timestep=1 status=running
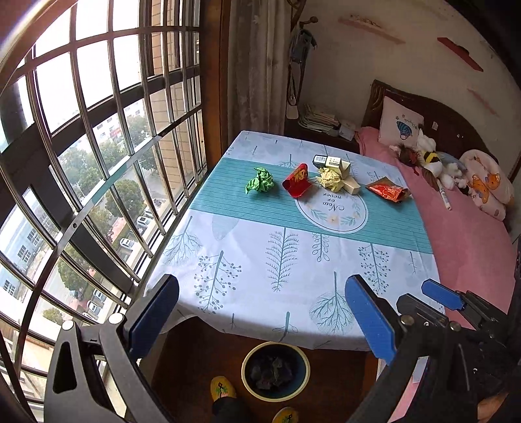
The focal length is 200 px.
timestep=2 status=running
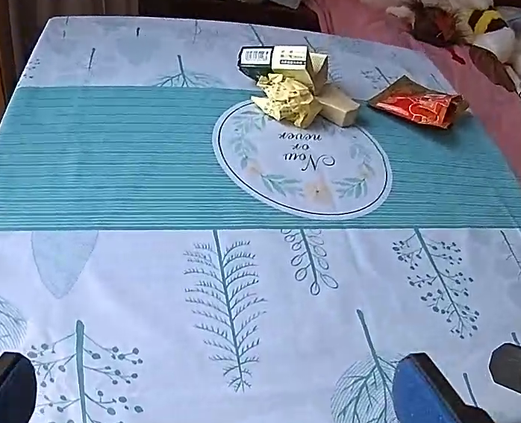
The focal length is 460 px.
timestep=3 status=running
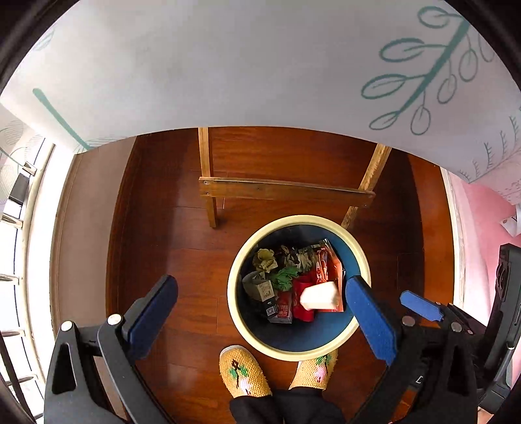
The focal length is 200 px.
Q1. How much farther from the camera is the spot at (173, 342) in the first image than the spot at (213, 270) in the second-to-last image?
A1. 41.0 centimetres

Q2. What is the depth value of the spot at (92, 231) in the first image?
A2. 39.8 centimetres

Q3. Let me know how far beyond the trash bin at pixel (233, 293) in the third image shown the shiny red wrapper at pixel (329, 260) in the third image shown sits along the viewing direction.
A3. 9.4 centimetres

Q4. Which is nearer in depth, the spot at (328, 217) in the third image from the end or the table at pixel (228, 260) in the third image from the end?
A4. the table at pixel (228, 260) in the third image from the end

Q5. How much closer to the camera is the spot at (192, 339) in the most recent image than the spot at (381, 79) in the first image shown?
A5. 55.7 centimetres

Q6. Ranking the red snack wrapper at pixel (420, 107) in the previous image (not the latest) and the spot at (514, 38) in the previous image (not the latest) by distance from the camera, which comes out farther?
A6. the spot at (514, 38) in the previous image (not the latest)

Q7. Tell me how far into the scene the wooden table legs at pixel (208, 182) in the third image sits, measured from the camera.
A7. 40.8 centimetres

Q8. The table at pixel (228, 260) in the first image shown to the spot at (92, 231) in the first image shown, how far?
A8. 39.3 centimetres

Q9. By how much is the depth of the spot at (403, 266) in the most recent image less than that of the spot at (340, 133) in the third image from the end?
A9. 62.2 centimetres

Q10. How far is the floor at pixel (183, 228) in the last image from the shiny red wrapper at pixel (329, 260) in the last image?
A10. 40.7 centimetres

